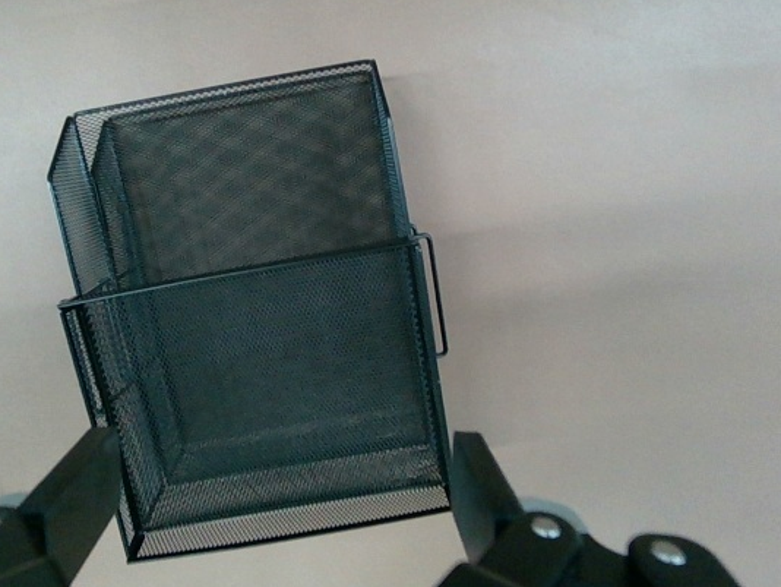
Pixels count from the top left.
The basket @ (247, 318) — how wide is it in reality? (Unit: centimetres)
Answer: Around 25.5 cm, I'd say.
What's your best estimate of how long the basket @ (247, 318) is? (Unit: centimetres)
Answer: Best guess, 36.9 cm.
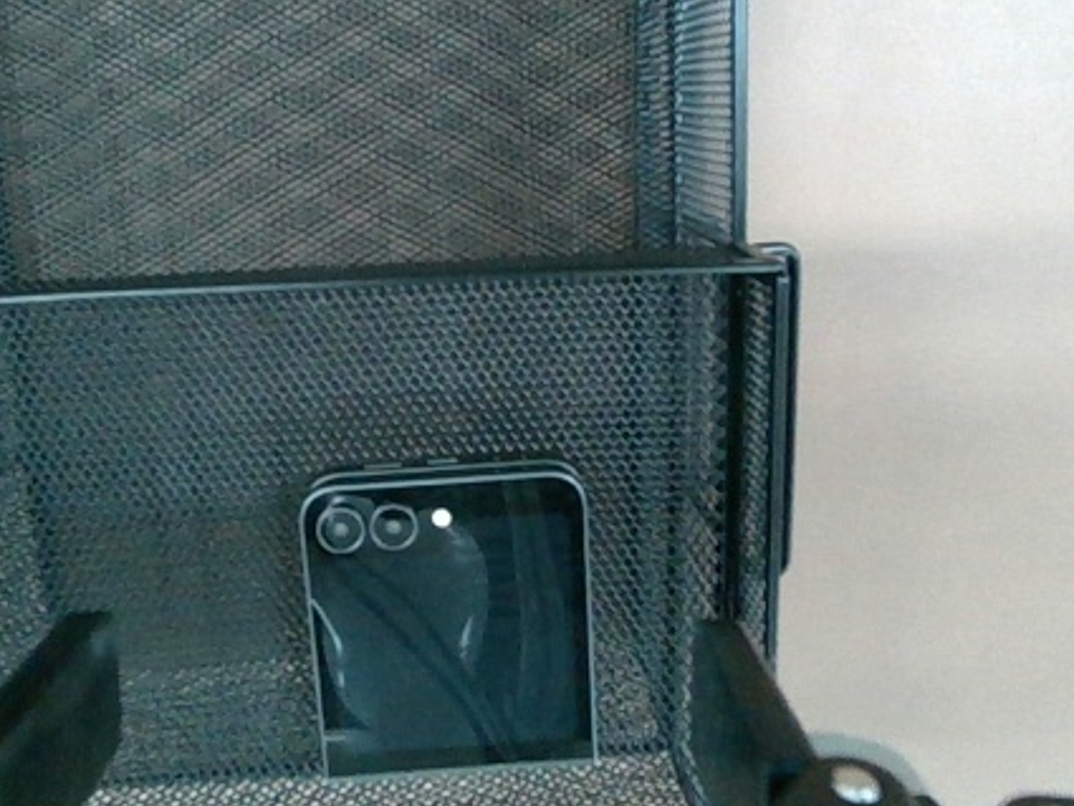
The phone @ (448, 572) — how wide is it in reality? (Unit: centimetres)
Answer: Around 7.2 cm, I'd say.
